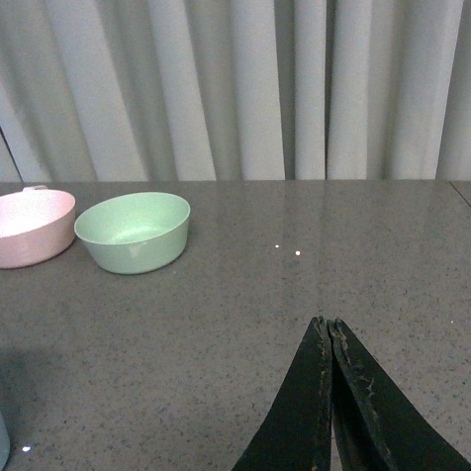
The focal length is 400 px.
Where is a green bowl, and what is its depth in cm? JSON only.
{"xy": [134, 233], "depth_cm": 47.5}
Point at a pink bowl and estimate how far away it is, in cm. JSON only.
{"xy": [33, 233], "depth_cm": 39.9}
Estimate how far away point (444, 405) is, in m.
0.270
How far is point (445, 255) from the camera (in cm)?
43.2
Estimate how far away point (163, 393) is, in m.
0.282
